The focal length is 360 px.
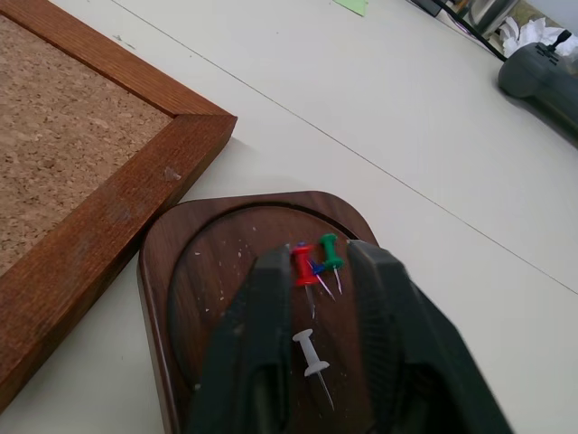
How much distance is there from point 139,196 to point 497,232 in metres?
0.202

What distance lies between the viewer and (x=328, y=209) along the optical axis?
149mm

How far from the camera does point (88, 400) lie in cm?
9.1

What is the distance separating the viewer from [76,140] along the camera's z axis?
0.393ft

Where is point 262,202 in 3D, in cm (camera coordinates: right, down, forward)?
(-0.9, -0.7, 13.9)

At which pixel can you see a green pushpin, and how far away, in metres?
(330, 255), 0.135 metres

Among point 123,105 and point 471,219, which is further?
point 471,219

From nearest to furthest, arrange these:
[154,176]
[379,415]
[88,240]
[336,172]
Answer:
1. [379,415]
2. [88,240]
3. [154,176]
4. [336,172]

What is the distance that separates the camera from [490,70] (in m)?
0.388

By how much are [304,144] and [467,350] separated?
13.6 centimetres

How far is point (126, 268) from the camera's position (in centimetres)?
11.4

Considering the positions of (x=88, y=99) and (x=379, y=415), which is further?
(x=88, y=99)

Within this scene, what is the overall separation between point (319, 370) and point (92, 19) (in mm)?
188

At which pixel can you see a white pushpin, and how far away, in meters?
[312,355], 0.112 meters

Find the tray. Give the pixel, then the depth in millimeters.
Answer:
(220, 298), 112 millimeters

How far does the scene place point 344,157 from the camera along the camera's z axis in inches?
7.47

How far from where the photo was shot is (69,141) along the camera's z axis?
119 millimetres

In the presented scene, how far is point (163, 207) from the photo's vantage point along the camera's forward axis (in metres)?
0.121

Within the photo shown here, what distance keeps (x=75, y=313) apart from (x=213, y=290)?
0.038 metres

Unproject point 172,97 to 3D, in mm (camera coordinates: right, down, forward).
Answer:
(-47, -51, 146)

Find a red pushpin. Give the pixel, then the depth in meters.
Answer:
(302, 267), 0.128 meters
